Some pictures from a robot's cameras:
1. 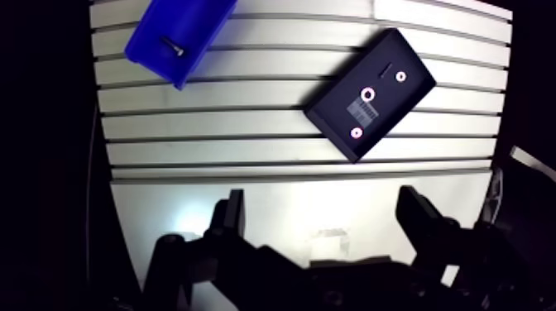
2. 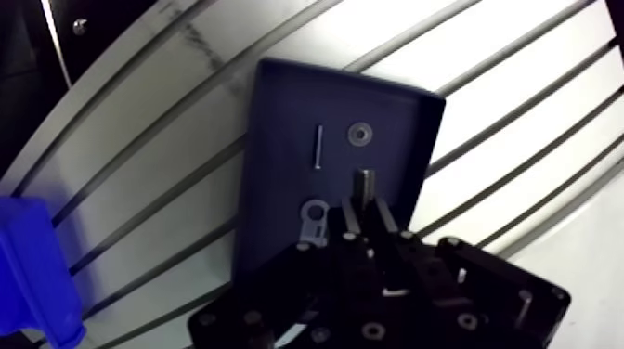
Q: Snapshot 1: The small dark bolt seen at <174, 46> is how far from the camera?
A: Approximately 18 inches
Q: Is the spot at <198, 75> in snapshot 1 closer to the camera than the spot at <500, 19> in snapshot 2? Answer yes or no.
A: No
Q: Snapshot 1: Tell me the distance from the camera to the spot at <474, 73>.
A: Approximately 20 inches
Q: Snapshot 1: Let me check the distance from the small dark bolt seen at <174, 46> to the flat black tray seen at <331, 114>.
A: Approximately 11 inches
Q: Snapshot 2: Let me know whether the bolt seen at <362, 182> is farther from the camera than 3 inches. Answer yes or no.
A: Yes
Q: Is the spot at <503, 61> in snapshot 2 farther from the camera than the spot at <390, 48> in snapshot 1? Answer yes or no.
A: No
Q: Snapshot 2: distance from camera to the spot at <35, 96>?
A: Approximately 44 inches
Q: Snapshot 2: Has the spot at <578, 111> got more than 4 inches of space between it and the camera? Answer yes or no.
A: Yes
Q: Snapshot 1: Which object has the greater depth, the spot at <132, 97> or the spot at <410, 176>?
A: The spot at <410, 176>
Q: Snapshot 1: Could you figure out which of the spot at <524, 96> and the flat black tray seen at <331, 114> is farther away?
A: The spot at <524, 96>
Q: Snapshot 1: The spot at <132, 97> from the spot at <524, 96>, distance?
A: Approximately 85 inches
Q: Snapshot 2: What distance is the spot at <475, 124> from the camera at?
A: Approximately 10 inches
